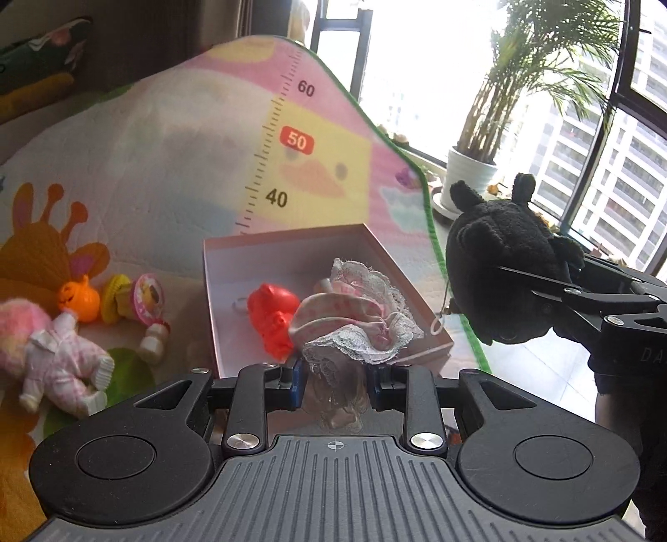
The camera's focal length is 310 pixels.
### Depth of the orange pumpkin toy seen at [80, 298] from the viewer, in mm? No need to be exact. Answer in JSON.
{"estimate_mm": 249}

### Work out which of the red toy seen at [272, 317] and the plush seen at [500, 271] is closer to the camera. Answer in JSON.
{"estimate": "plush"}

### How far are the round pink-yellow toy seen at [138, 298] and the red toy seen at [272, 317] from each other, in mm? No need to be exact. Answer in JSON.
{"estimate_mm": 143}

